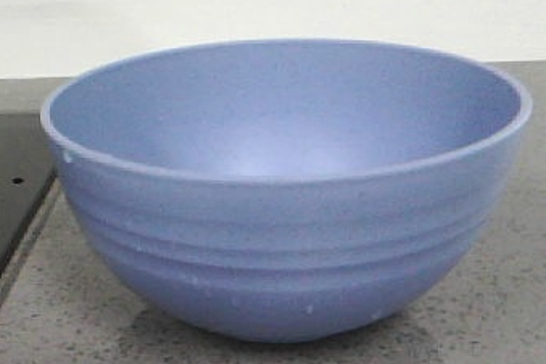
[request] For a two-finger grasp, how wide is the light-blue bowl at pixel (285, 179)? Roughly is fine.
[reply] Probably around 12 cm.
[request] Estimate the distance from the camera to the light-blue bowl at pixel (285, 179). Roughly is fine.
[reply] About 19 cm.
